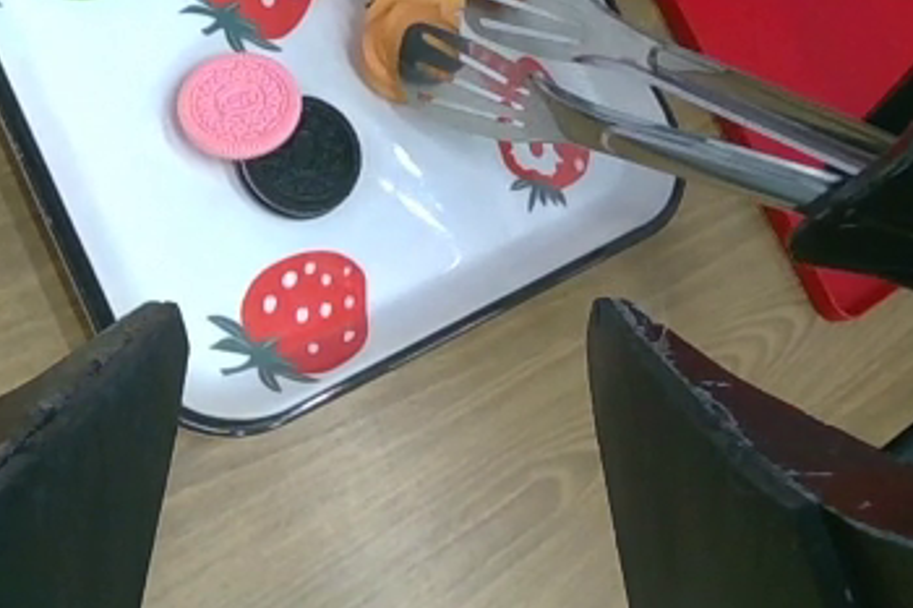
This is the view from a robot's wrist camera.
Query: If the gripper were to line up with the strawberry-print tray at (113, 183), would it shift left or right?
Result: left
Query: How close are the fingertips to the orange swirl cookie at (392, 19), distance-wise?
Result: 0.266 metres
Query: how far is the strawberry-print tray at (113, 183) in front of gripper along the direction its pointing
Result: 0.151 metres
